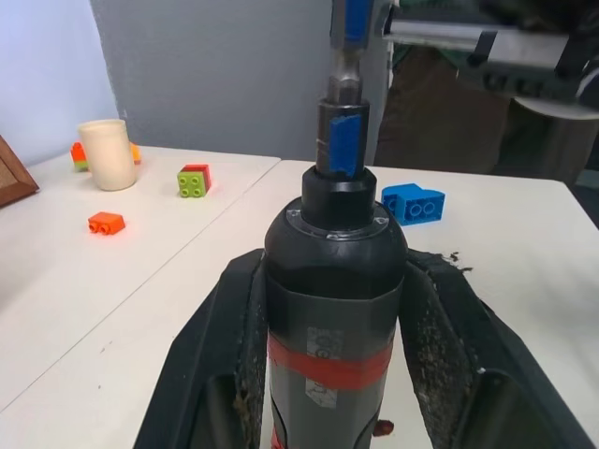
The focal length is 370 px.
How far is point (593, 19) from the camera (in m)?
0.082
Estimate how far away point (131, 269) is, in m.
0.341
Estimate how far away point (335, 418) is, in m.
0.094
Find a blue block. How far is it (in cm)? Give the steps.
Location: (415, 205)
Endpoints: (411, 183), (416, 222)
Apparent span = √((416 - 411)² + (222 - 183)²) = 39 px
Real span ≈ 4.4 cm
Distance = focal length × real span / apparent span = 370 × 4.4 / 39 = 41.7 cm
